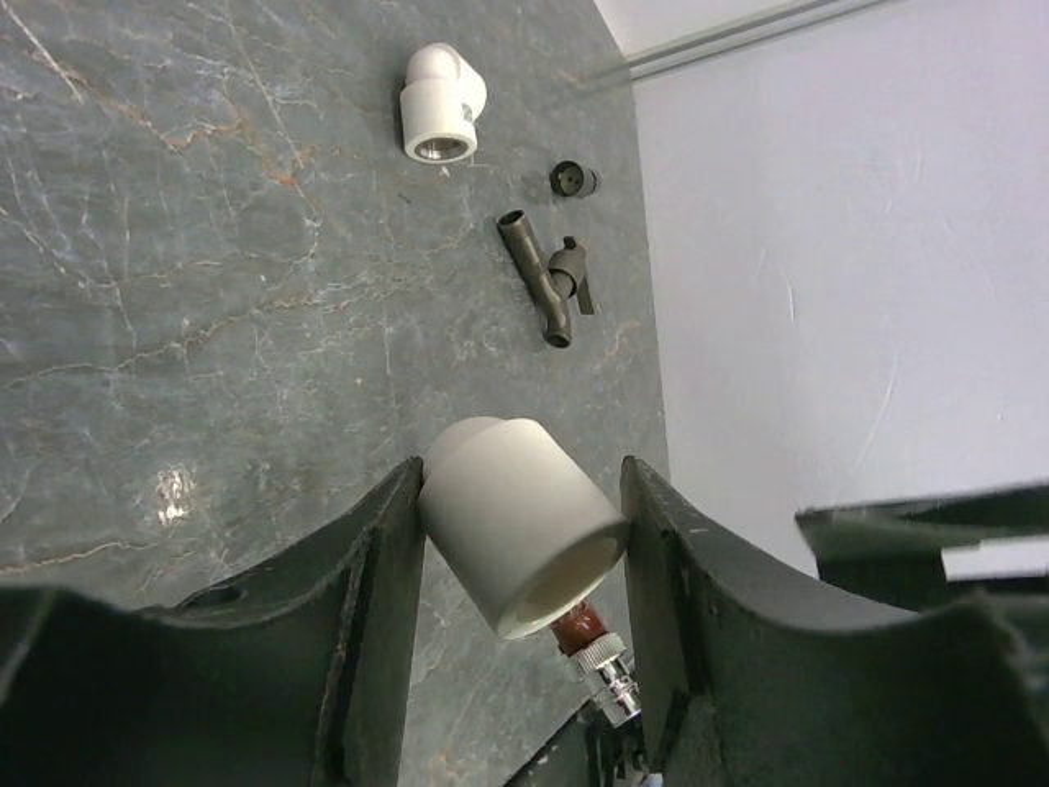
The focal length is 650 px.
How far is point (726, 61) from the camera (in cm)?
85.3
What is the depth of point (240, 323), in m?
0.23
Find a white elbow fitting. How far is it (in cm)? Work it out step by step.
Pixel: (446, 94)
Opposite edges: (443, 45), (443, 163)
Size in the image = 163 - 45 = 118 px
Actual size ≈ 5.8 cm
Distance from the camera = focal length · actual size / size in the image = 650 · 5.8 / 118 = 31.9 cm
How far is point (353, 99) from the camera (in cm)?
30.1
